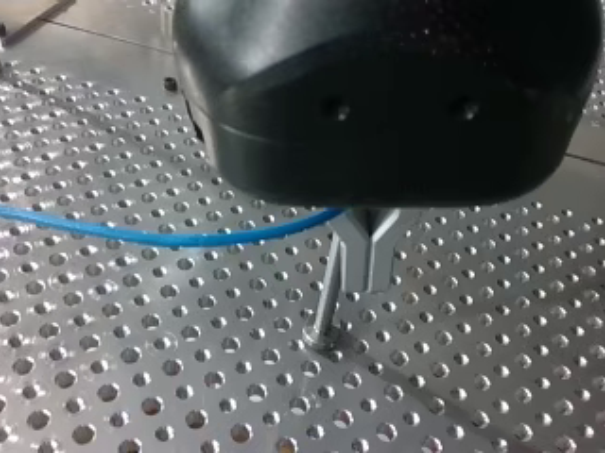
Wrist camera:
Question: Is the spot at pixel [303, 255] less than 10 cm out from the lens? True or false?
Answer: false

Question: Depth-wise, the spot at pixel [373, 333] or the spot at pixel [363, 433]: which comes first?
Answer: the spot at pixel [363, 433]

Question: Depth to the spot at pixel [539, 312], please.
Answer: 31 cm

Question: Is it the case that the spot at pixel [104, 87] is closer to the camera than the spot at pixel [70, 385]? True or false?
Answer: false

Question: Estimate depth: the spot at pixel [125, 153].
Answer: 37 cm

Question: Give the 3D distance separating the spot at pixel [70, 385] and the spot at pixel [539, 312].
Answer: 24 cm

